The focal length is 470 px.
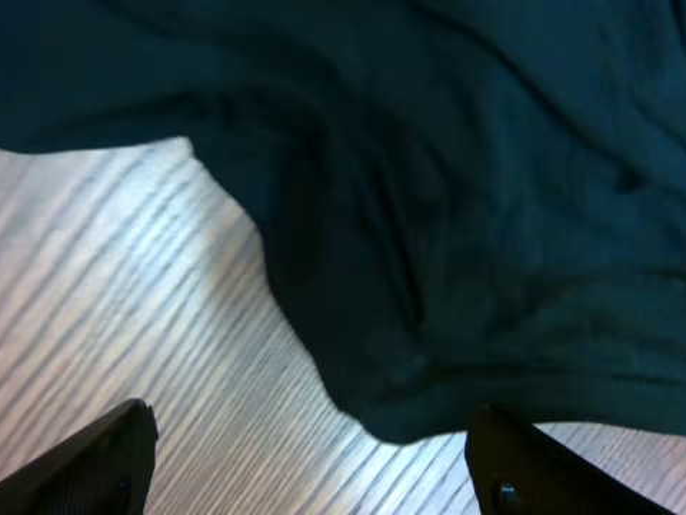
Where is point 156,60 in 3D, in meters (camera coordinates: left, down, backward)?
(0.061, -0.064, -0.146)

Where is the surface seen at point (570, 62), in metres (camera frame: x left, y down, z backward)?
(-0.078, -0.067, -0.164)

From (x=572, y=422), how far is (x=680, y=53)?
16.6 cm

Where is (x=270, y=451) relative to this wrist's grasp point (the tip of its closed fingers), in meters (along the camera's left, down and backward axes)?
(0.026, 0.053, -0.114)

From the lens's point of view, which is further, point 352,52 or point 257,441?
point 257,441

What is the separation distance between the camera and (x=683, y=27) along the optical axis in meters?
0.170

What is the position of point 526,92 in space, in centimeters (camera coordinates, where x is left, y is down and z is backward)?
(-6.5, -5.9, -17.0)

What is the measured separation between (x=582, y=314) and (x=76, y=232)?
0.213 meters

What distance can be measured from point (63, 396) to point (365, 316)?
13.2 centimetres

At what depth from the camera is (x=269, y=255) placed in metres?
0.184

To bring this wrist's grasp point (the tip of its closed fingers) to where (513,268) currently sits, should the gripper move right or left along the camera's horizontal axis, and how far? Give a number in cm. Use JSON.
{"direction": "right", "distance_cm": 7.7}

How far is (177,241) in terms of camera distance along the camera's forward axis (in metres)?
0.185

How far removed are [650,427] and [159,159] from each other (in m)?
0.240

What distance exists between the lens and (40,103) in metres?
0.156

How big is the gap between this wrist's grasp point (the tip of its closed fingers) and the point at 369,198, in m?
0.096

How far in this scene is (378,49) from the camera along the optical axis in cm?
16.1

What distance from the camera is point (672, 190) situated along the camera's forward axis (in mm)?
187

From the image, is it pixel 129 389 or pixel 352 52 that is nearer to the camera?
pixel 352 52

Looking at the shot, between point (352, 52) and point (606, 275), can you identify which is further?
point (606, 275)

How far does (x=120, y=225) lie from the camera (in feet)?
0.589

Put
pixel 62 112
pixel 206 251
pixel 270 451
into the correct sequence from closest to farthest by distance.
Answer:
1. pixel 62 112
2. pixel 206 251
3. pixel 270 451

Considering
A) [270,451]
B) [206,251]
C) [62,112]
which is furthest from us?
[270,451]

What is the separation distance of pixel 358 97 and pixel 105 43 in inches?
3.38

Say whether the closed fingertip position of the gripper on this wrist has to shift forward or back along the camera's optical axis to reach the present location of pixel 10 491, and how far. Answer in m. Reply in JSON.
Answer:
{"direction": "back", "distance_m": 0.040}

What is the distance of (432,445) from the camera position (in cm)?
22.2

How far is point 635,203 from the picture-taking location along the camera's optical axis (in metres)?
0.192

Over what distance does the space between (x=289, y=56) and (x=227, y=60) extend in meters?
0.021
